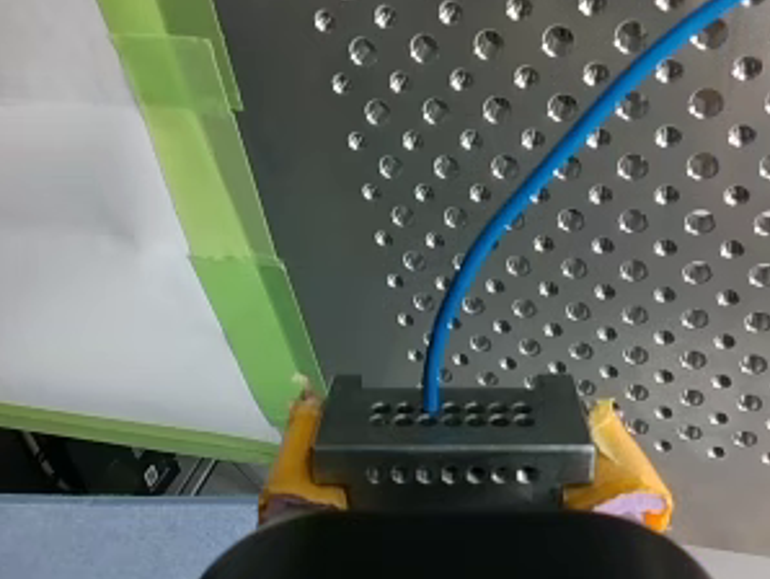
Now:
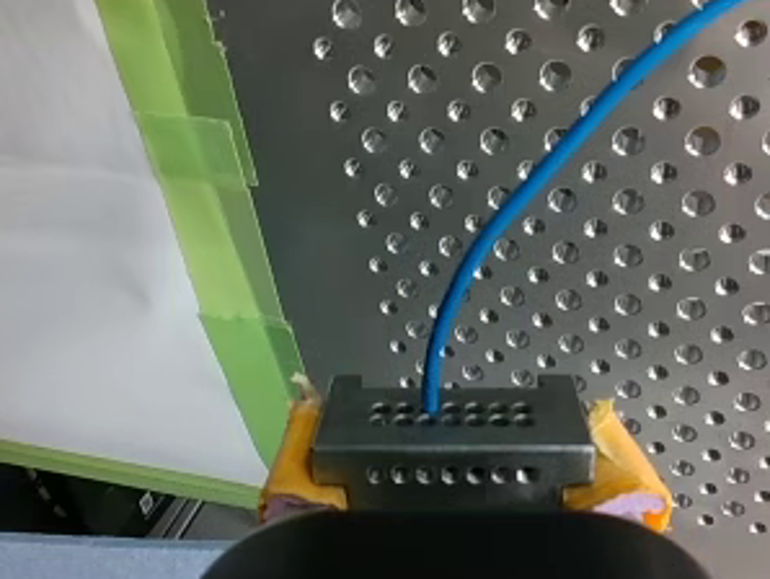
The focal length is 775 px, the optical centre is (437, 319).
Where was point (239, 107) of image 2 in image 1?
[221, 28]
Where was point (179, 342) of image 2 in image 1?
[170, 288]
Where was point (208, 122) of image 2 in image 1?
[188, 41]
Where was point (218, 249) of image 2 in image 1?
[205, 183]
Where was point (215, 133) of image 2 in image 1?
[196, 52]
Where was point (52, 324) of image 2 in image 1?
[41, 275]
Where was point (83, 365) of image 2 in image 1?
[75, 318]
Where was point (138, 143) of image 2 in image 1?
[117, 70]
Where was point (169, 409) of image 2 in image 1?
[164, 361]
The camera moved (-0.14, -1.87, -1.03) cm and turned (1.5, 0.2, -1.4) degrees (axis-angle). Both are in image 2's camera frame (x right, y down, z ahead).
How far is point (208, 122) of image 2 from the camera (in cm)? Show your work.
In image 1: (188, 41)
Lens distortion: small
Corrected for the turn = (188, 41) rotated by (-1.5, -0.2, 1.4) degrees = (194, 57)
Parallax in y = 57 − 122 = -65 px
Pixels from centre = 57 − 319 = -262 px
Depth = (focal length × move down − pixels from centre × move ahead) ÷ parallax = (775 × (-1.87) − (-262) × (-1.03)) ÷ (-65) = (-1449.25 − 269.86) ÷ (-65) = -1719.11 ÷ (-65) = 26.4 cm
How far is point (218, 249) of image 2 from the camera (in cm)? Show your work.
In image 1: (205, 183)
Lens distortion: small
Corrected for the turn = (205, 183) rotated by (-1.5, -0.2, 1.4) degrees = (206, 198)
Parallax in y = 198 − 249 = -51 px
Pixels from centre = 198 − 319 = -121 px
Depth = (focal length × move down − pixels from centre × move ahead) ÷ parallax = (775 × (-1.87) − (-121) × (-1.03)) ÷ (-51) = (-1449.25 − 124.63) ÷ (-51) = -1573.88 ÷ (-51) = 30.9 cm
